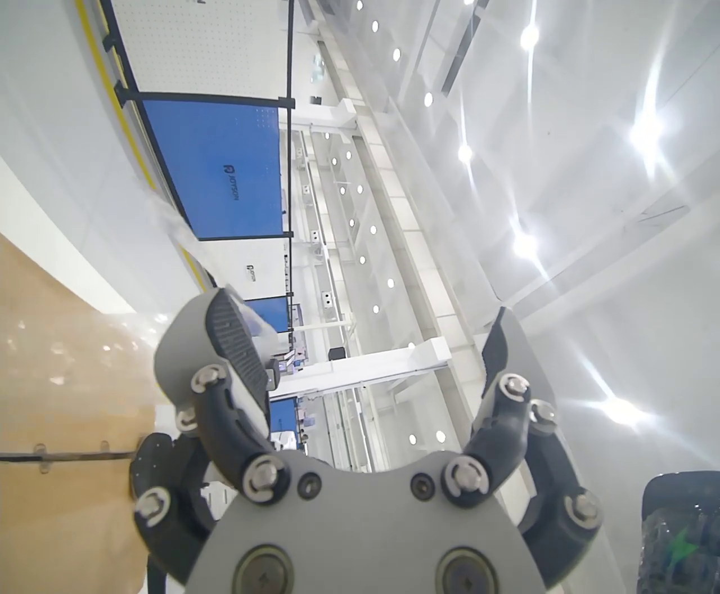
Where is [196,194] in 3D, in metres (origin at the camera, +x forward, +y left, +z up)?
(2.411, 1.579, 0.949)

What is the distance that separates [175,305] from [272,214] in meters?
1.27

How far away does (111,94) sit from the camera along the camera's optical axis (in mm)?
1536

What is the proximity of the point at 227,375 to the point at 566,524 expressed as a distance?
100 mm

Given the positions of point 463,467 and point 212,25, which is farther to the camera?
point 212,25

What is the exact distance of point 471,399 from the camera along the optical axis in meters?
4.94

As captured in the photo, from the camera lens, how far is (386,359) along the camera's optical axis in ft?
18.38

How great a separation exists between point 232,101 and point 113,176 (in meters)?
0.94

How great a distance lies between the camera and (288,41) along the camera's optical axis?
161.2 centimetres

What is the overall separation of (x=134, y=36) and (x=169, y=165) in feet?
2.96

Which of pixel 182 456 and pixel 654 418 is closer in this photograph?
pixel 182 456

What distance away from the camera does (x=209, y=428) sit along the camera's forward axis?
0.225ft

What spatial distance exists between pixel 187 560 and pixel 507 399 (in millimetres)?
95

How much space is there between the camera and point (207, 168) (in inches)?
88.10

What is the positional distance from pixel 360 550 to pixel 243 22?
7.657 feet

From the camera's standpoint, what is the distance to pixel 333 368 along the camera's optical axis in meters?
5.62

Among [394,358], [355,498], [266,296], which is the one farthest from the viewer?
[394,358]

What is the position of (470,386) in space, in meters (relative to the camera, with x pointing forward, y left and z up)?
(5.030, -1.941, -1.676)

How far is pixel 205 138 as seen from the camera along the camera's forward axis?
6.657 ft

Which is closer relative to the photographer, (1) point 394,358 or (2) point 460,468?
(2) point 460,468

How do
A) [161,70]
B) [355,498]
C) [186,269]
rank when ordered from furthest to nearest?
[186,269], [161,70], [355,498]

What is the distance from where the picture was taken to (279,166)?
2.35 m

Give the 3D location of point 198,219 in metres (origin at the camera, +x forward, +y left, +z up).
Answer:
(2.634, 1.696, 0.785)
